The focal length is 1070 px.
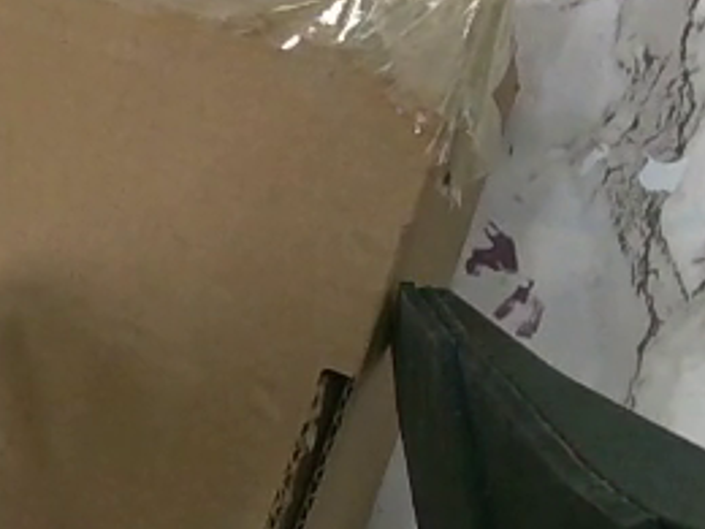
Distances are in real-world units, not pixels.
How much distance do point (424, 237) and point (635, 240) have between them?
5.8 centimetres

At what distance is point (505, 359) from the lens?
0.11 metres

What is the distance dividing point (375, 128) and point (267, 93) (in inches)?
0.67

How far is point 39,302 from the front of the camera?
6.04 inches

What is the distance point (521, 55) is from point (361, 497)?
0.09 metres

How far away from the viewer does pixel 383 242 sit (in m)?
0.15

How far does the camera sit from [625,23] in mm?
207

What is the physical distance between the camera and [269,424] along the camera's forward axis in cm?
14.8

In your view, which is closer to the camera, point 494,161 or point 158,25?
point 158,25

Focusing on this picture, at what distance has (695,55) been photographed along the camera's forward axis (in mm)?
204

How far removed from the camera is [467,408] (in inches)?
4.45

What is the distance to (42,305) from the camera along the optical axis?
153mm

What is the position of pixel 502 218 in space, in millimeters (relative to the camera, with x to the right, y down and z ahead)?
(28, -9, 206)

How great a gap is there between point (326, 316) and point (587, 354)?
7.0 cm

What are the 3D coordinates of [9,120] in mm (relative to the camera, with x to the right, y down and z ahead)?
(-53, -22, 158)

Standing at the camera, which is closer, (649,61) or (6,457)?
(6,457)

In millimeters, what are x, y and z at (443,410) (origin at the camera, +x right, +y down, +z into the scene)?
(10, 16, 124)

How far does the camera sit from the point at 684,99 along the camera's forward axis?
0.667ft

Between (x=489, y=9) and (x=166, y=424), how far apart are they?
0.07 m

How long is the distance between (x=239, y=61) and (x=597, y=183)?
8.0cm

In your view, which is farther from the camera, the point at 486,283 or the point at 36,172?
the point at 486,283
